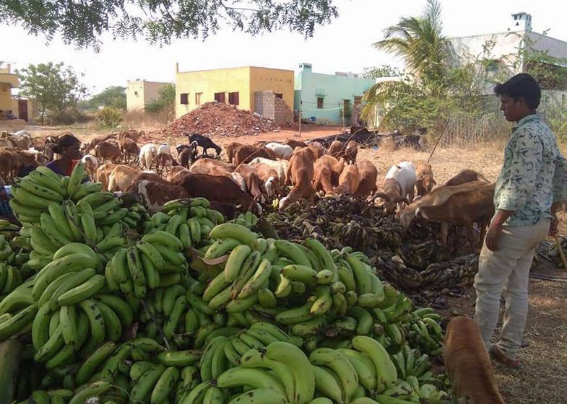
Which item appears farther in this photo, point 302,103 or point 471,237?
point 302,103

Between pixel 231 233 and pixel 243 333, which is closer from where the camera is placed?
pixel 243 333

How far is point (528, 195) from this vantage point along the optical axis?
393cm

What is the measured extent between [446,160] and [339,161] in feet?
24.0

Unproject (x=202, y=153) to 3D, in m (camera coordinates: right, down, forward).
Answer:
(-4.04, -2.43, 24.28)

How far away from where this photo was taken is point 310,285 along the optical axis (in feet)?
8.41

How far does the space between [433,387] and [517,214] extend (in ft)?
6.51

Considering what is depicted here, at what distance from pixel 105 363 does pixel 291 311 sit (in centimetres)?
99

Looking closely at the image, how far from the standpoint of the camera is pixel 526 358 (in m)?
4.84

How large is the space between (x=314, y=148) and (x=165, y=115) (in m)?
32.5

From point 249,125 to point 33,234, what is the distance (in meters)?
33.2

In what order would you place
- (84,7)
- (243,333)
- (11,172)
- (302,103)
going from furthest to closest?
(302,103) → (11,172) → (84,7) → (243,333)

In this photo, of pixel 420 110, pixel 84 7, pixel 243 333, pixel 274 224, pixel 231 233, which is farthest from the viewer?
pixel 420 110

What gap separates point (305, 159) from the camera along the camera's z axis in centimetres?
1288

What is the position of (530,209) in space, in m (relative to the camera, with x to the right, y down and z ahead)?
(2.05, 0.06, 4.03)

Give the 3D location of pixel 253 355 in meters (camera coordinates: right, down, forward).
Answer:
(-0.13, 0.67, 2.12)

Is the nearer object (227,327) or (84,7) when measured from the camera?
(227,327)

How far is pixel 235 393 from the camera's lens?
215 cm

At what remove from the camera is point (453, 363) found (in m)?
2.92

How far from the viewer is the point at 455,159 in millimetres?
19719

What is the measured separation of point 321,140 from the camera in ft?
78.2

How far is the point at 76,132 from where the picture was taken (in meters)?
39.6

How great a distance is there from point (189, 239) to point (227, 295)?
0.73 m
